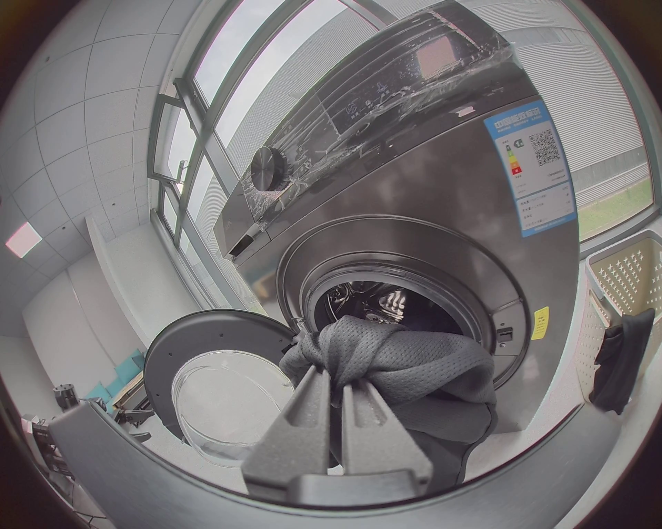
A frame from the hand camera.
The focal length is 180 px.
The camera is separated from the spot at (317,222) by 23 cm.
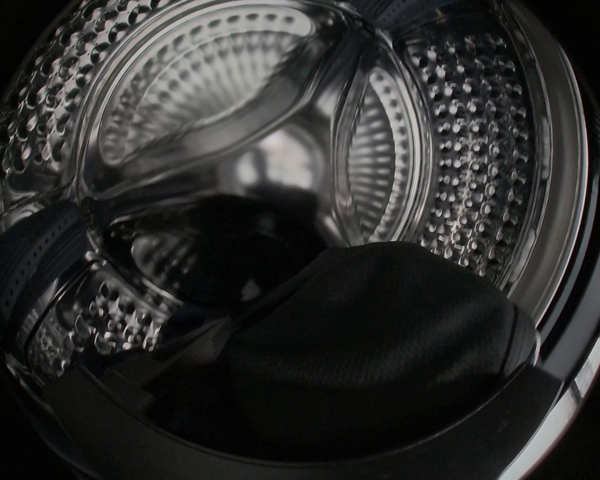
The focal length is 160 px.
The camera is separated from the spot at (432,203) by 23 cm.
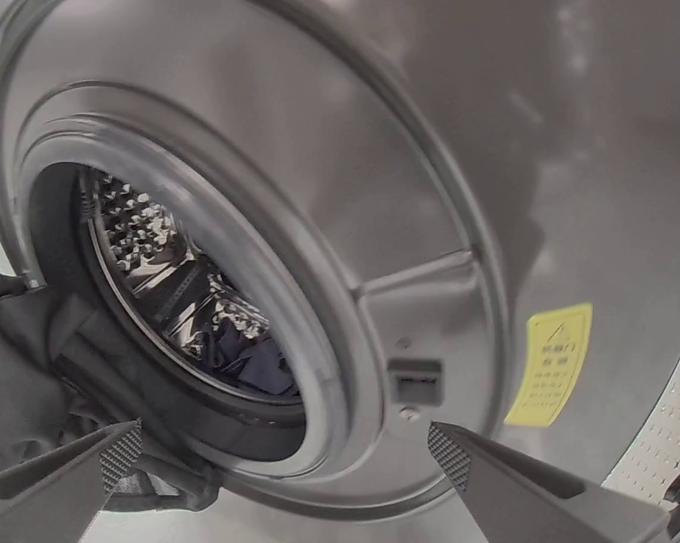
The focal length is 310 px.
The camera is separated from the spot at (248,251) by 11 cm.
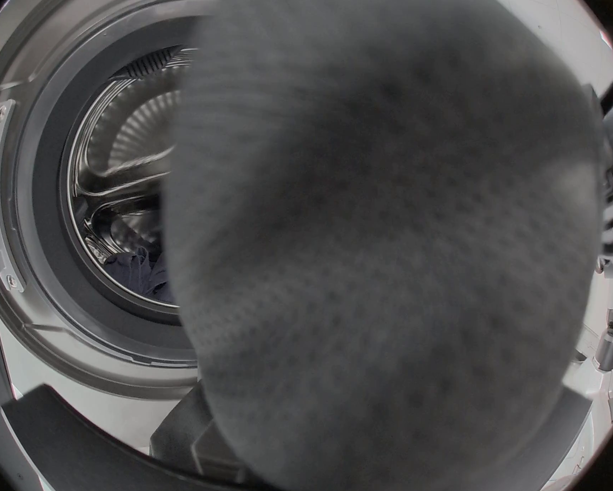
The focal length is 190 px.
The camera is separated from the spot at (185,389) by 17 cm.
